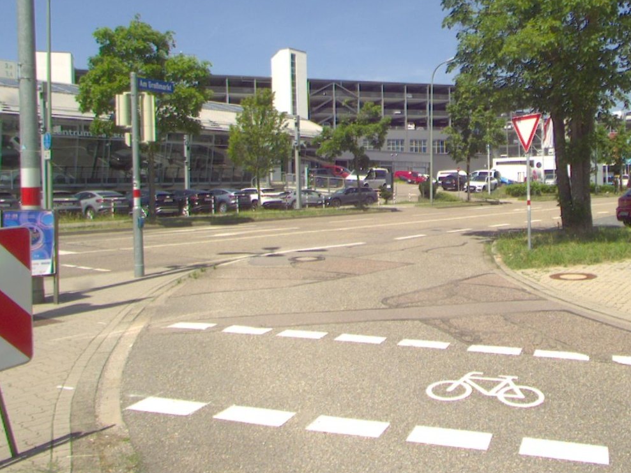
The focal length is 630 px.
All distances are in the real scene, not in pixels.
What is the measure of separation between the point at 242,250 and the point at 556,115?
8.59 metres

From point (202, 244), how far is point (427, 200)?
31.5m

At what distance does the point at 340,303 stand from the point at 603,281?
4416mm

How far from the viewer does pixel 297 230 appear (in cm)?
2311

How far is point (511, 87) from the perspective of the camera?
14.3 m

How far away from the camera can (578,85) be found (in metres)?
12.6

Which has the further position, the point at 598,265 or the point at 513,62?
the point at 513,62

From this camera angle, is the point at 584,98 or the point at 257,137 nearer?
the point at 584,98

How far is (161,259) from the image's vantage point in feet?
47.6

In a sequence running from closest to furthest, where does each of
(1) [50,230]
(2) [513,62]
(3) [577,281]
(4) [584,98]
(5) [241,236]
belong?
(1) [50,230], (3) [577,281], (4) [584,98], (2) [513,62], (5) [241,236]

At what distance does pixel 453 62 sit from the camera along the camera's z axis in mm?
17105

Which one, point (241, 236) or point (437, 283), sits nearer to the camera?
point (437, 283)

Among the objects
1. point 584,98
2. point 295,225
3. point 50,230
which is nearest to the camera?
point 50,230

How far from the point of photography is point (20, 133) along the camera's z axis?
44604 millimetres

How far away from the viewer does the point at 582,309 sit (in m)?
7.93

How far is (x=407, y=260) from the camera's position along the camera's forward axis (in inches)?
526

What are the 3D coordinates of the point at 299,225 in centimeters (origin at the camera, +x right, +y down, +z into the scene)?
(-60, -47, 2583)

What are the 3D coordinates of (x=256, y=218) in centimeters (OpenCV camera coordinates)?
(-261, -82, 2915)

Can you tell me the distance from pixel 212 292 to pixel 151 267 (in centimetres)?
393

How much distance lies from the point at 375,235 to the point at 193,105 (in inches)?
362

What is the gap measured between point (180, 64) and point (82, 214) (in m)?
8.48

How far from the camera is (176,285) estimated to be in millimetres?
10612

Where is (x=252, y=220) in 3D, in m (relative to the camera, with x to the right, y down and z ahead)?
(-2.74, -0.73, 28.70)
